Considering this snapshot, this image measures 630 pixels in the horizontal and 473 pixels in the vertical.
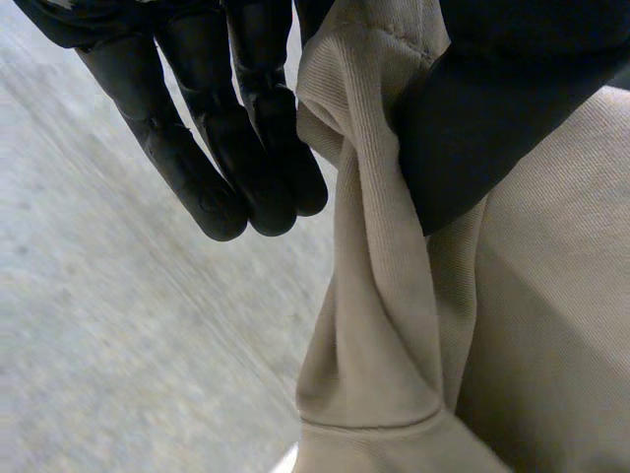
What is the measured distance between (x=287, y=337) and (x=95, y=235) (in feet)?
1.10

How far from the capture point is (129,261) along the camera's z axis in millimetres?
575

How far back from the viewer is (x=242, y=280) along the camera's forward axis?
24.86 inches

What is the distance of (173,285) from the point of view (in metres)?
0.59

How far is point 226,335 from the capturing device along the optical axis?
610mm

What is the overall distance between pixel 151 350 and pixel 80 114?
0.37m

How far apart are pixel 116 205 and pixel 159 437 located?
0.35 meters

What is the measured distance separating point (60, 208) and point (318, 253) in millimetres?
402

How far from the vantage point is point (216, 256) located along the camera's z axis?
622 mm

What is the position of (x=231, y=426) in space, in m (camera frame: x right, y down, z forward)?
(-0.130, 0.288, 0.593)

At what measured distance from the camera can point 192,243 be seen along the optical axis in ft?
2.01

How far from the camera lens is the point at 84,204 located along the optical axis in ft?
1.85

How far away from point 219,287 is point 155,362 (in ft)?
0.47

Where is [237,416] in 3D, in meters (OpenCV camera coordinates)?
(-0.122, 0.275, 0.598)

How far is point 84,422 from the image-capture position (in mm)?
524

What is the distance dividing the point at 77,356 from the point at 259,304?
0.27m

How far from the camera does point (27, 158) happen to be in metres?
0.55

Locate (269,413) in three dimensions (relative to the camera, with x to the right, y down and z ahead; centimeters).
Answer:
(-7.5, 27.8, 61.6)
